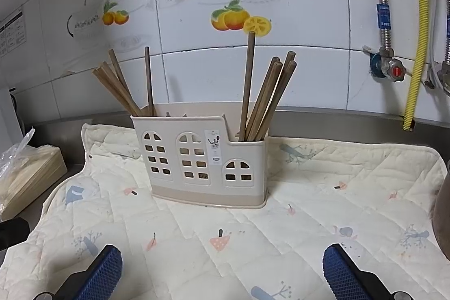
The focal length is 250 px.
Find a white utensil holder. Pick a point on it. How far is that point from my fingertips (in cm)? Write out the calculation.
Where the fingertips would meet: pixel (222, 246), depth ≈ 12.9 cm
White utensil holder: pixel (197, 161), depth ≈ 34.6 cm
Forward = object depth − fingertip depth = 34.6 − 12.9 = 21.7 cm
Right of the fingertips ≈ -3.3 cm
Down from the fingertips ≈ -5.7 cm
Total distance = √(forward² + right² + down²) = √(21.7² + (-3.3)² + (-5.7)²) = 22.7 cm
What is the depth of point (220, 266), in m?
0.282
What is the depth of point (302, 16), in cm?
32.7
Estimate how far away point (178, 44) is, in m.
0.398
